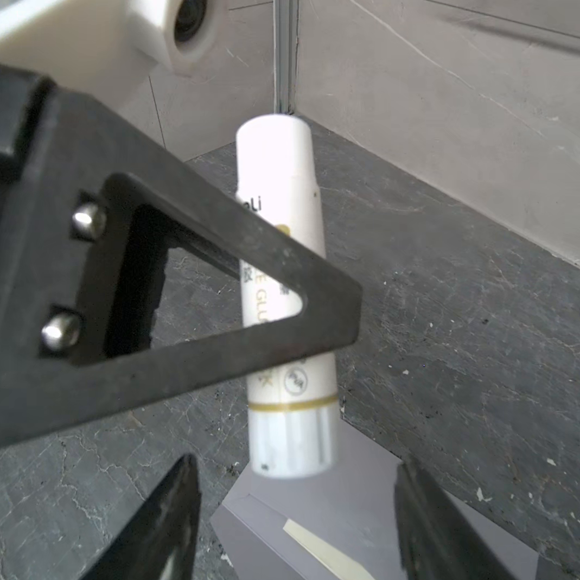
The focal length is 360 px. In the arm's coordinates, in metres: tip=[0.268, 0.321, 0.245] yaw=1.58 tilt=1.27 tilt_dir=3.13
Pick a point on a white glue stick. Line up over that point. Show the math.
White glue stick: at (294, 410)
Going straight down, the gripper lands at: (294, 471)
Gap right in the picture: about -0.001 m
Gap up in the picture: about 0.008 m
Picture right, in the arm's axes = (cos(yaw), sin(yaw)) = (cos(1.58), sin(1.58)) = (-0.009, 1.000)
Picture up, in the arm's axes = (-sin(yaw), cos(yaw)) = (-1.000, -0.009)
Move = gap right * picture right + gap up * picture up = -0.001 * (-0.009, 1.000) + 0.008 * (-1.000, -0.009) = (-0.008, -0.001) m
Goal = tip + move = (0.268, 0.321) + (-0.008, -0.001) = (0.260, 0.320) m
Length of the move = sqrt((-0.008)^2 + (-0.001)^2) = 0.008 m
Lined up to begin with (within 0.02 m)? 0.008 < 0.02, so yes
